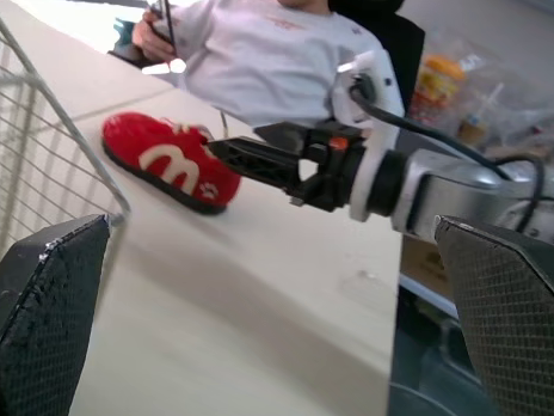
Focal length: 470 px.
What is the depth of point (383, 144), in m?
0.328
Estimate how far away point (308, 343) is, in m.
0.357
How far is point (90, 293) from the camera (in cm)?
8.8
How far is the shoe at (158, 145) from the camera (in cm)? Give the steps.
Physical size ≈ 15.1 cm
Edge pixels: (111, 117), (236, 192)
Size in pixels = √((236 - 111)² + (192 - 117)²) = 146 px
Depth = focal length · physical size / size in pixels = 470 · 15.1 / 146 = 48.6 cm
